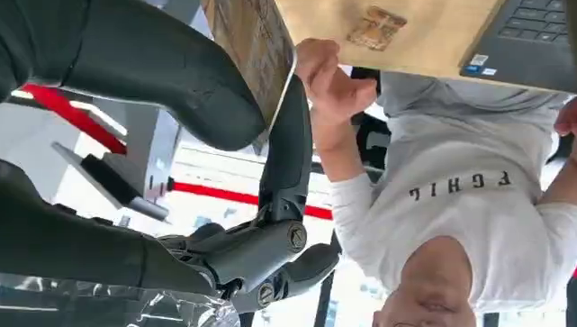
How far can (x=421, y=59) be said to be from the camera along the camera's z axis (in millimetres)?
599

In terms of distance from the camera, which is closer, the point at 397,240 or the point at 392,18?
the point at 392,18

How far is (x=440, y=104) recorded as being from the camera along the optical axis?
2.970 feet

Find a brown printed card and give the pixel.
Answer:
(244, 19)

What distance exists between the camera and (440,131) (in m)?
0.89

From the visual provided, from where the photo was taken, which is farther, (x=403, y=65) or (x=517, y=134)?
(x=517, y=134)

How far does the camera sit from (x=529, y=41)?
48.7 centimetres

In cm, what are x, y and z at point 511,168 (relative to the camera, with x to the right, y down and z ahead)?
(45.1, 1.1, 81.2)

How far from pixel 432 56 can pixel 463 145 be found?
329 millimetres

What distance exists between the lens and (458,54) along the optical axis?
0.57 metres

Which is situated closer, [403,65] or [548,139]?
[403,65]

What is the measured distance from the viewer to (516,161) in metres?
0.83

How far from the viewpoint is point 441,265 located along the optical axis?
68.9cm

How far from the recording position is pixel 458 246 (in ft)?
2.36

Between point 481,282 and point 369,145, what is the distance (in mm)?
692

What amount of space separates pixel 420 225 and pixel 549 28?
0.42m

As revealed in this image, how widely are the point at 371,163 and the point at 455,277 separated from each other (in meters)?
0.67

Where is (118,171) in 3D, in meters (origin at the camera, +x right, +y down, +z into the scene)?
(-0.539, 0.026, 1.202)
